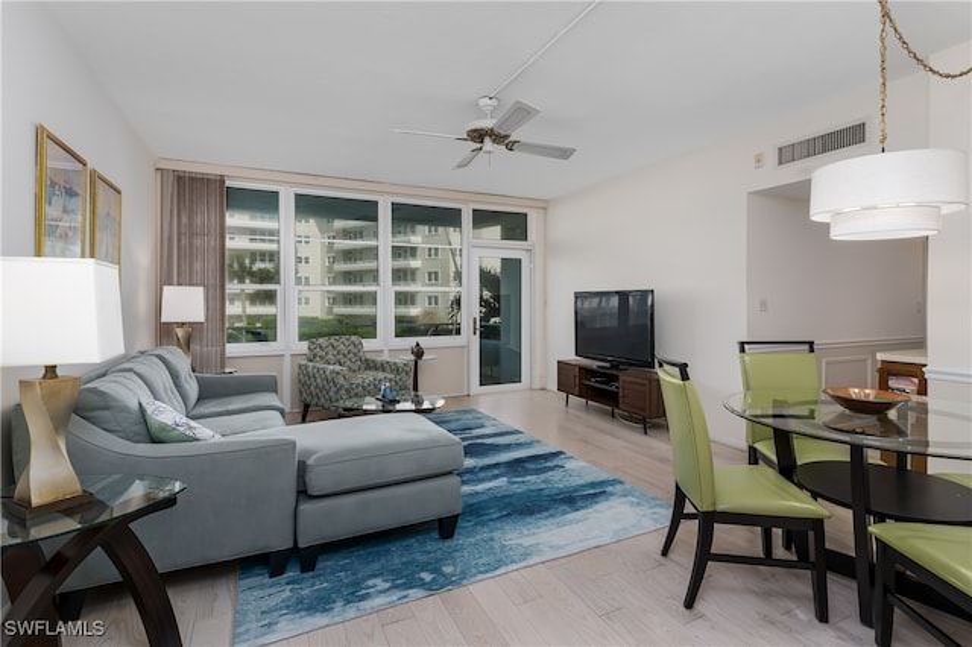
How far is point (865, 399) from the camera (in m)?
2.10
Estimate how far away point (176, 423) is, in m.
2.10
